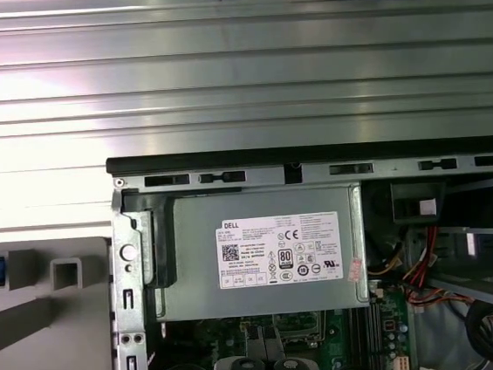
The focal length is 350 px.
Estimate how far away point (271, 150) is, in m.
0.209
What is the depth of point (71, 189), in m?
0.374
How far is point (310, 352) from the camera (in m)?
0.351
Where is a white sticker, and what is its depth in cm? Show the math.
Location: (284, 249)
Edge pixels: (217, 255), (339, 245)
Apparent size = sqrt((339 - 217)**2 + (255 - 245)**2) = 122 px
Actual size ~ 7.7 cm
Depth = focal length * actual size / apparent size = 350 * 7.7 / 122 = 22.1 cm
